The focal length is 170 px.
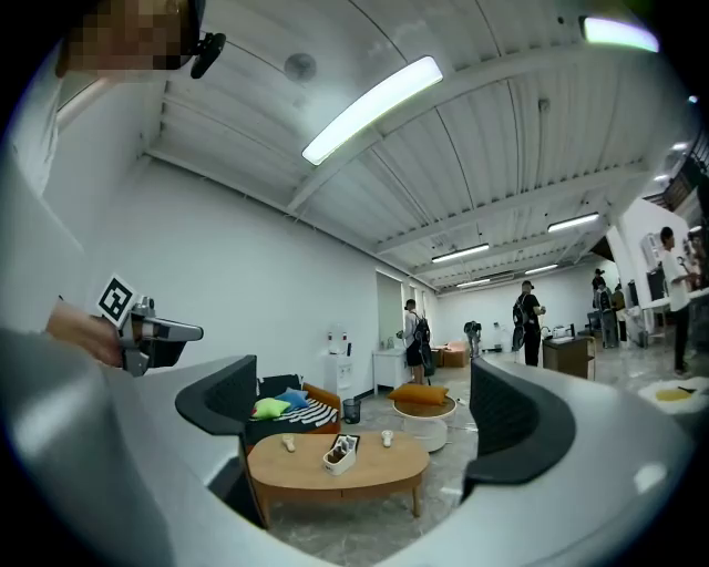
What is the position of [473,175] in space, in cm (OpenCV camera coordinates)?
(145.3, -132.4, 166.0)

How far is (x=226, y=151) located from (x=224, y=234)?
93.0 cm

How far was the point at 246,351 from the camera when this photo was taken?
1478 millimetres

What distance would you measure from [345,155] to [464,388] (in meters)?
3.942

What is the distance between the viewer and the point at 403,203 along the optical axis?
7.443 feet

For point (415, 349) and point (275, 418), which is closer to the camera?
point (275, 418)

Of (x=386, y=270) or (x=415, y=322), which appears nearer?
(x=415, y=322)

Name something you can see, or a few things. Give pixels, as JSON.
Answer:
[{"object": "coffee table", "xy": [377, 474]}]

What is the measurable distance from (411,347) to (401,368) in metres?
0.431

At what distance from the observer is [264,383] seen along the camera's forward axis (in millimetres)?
1479

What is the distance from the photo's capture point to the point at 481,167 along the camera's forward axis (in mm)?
1525

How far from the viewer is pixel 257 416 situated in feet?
3.417

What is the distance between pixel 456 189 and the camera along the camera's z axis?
1933 millimetres

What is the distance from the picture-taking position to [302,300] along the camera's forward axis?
84.70 inches

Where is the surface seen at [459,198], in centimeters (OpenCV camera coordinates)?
(147.0, -119.1, 208.4)

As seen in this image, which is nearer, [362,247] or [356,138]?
[356,138]

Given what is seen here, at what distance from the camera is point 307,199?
7.042 ft

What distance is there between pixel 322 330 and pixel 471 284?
496.5cm
